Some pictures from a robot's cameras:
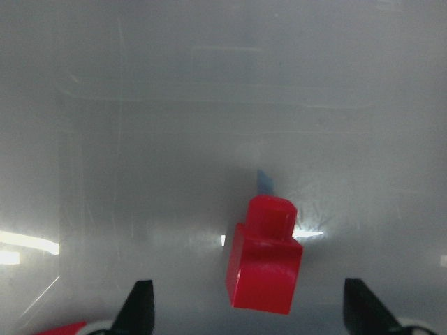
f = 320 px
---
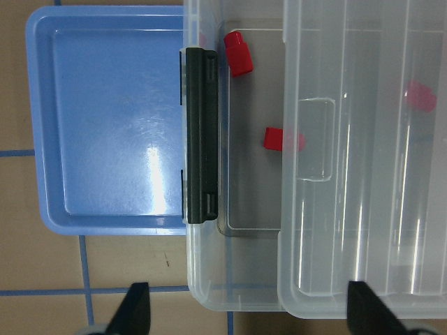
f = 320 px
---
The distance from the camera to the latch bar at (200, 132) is 0.330 metres.
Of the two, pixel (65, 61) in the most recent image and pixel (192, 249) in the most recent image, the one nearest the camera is pixel (192, 249) in the most recent image.
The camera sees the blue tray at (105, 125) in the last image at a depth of 0.497 metres.
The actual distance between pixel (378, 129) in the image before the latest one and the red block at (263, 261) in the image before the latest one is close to 0.111 metres.
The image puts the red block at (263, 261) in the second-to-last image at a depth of 0.166 metres.
